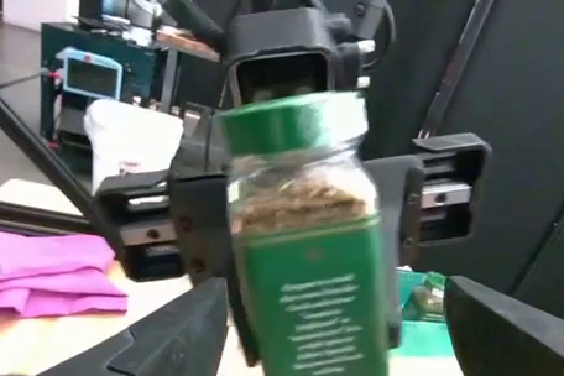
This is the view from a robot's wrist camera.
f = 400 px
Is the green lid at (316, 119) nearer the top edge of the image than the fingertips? Yes.
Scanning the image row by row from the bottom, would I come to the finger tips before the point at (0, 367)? No.
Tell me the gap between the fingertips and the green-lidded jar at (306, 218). Estimated at 2.2 centimeters.
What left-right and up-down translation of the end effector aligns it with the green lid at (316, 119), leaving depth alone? Slide 0.5 centimeters left and 4.4 centimeters up.
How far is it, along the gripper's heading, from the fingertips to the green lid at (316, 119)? Around 1.5 centimeters to go.
